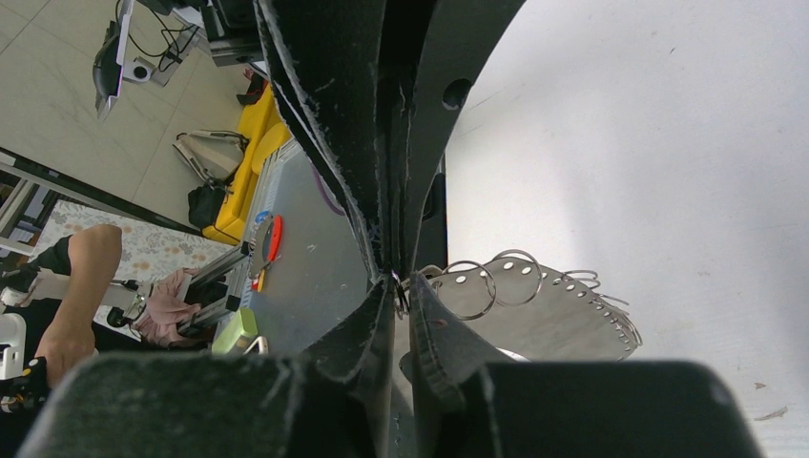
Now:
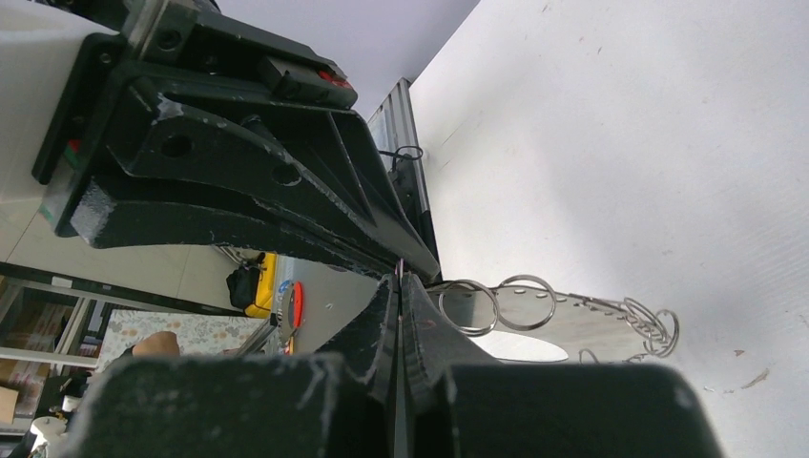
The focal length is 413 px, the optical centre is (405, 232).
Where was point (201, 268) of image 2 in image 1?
[163, 177]
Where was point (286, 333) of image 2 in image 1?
[258, 265]
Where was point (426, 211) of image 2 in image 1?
[440, 174]
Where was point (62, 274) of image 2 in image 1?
[6, 149]
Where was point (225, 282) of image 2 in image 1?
[186, 197]
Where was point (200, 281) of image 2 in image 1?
[159, 191]
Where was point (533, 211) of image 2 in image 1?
[563, 200]
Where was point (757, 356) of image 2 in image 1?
[779, 393]
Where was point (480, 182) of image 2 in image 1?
[508, 158]
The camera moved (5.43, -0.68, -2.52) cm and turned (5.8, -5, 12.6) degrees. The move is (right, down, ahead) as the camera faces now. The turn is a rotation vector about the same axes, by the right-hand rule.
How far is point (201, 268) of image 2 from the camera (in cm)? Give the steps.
Match in image 1: (163, 177)
Lens distortion: small
Without the rotation = (163, 177) rotated by (-5.8, 5, -12.6) degrees = (208, 268)
Disparity in x = 208 - 201 = 7 px, too small to triangulate
Estimated depth: about 283.0 cm
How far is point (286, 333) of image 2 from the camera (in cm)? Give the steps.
Match in image 1: (258, 265)
Lens distortion: small
Without the rotation = (258, 265) rotated by (-5.8, 5, -12.6) degrees = (310, 333)
Disparity in x = 310 - 286 = 24 px
Pixels from centre = 310 - 405 = -95 px
Depth = (focal length * move right - pixels from centre * move ahead) / disparity = (413 * 5.43 - (-95) * (-2.52)) / 24 = (2242.59 - 239.4) / 24 = 2003.19 / 24 = 83.5 cm
